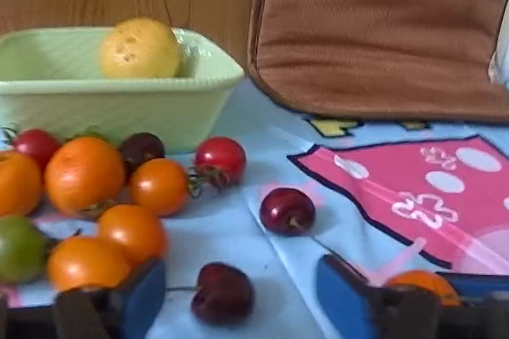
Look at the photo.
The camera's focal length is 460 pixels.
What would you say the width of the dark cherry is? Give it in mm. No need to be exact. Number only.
23
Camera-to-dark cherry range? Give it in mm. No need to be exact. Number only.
167
